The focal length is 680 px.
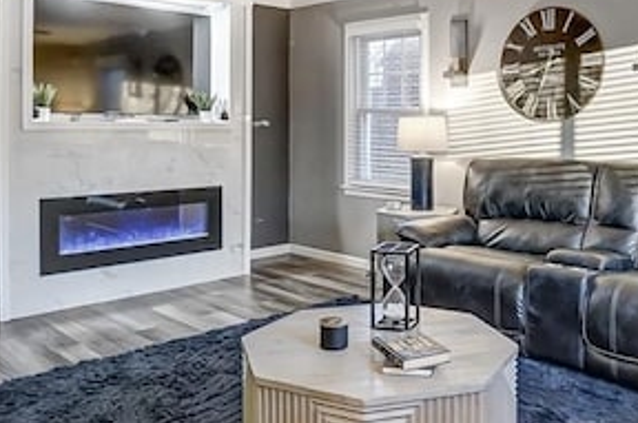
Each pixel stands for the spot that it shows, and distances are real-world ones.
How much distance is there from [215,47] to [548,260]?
11.0 feet

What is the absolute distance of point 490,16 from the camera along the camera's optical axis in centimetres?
477

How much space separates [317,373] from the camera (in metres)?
2.28

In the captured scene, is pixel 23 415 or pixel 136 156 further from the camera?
pixel 136 156

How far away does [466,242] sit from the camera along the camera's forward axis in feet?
14.4

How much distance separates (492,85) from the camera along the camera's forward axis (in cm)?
481

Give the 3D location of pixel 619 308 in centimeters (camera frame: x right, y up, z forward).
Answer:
(143, -46, 316)

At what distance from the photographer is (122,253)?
5190 millimetres

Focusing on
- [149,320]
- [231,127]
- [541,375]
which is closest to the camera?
[541,375]

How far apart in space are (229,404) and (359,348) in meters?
0.94

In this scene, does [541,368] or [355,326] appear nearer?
[355,326]

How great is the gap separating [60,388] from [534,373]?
2.25 metres

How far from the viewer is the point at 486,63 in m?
4.85

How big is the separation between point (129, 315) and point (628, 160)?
3392mm

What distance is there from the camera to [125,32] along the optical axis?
5.08 meters

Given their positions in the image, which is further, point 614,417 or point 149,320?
point 149,320

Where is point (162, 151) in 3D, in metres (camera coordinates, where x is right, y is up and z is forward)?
(-1.16, 0.48, 5.29)

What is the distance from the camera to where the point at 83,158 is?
4932 mm

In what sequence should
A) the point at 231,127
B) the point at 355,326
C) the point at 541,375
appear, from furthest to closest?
the point at 231,127, the point at 541,375, the point at 355,326

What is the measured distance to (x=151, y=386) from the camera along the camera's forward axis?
3.45 meters

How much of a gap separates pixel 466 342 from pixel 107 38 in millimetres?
3644

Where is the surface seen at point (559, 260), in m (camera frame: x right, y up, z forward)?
(1.28, -0.25, 3.51)

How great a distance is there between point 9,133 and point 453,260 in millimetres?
2934
